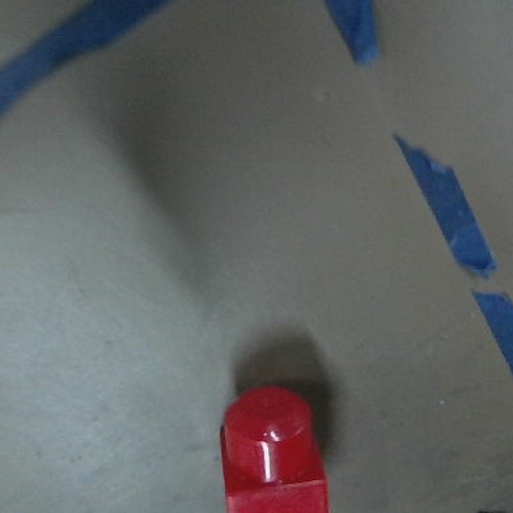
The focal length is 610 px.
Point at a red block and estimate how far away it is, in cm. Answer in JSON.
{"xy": [275, 501], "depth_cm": 18.5}
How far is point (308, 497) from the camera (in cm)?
18.5
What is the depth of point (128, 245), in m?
0.171
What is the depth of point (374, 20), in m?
0.151
